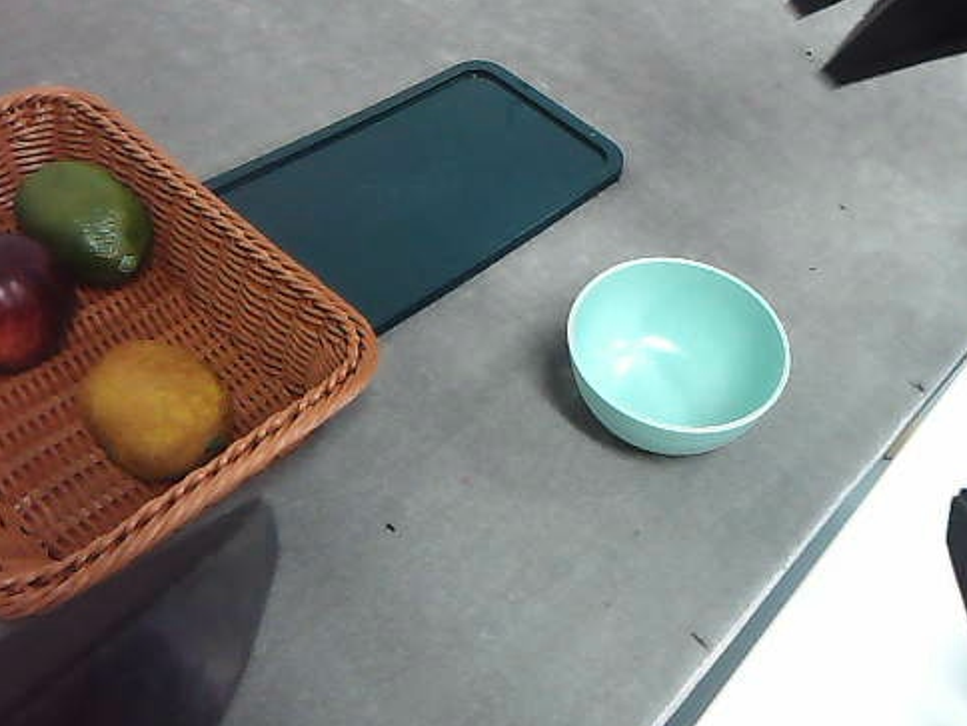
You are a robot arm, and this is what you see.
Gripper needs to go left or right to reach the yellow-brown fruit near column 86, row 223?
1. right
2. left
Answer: 2.
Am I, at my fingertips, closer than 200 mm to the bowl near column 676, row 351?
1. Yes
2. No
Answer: 2.
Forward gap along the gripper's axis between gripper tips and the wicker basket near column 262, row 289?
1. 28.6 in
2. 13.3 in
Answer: 2.
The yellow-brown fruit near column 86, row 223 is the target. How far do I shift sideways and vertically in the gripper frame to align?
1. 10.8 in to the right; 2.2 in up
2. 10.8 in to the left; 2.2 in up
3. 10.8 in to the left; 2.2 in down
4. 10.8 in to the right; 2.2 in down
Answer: 3.
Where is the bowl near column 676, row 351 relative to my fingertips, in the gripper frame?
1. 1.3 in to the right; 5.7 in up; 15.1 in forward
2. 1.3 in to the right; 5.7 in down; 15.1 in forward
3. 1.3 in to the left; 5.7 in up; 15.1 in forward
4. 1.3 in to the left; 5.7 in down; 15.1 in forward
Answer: 2.
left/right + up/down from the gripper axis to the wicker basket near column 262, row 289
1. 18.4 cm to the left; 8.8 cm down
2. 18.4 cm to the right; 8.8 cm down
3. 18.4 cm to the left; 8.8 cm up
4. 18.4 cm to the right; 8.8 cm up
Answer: 1.
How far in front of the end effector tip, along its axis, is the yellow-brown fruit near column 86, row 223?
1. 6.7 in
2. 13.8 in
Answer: 2.
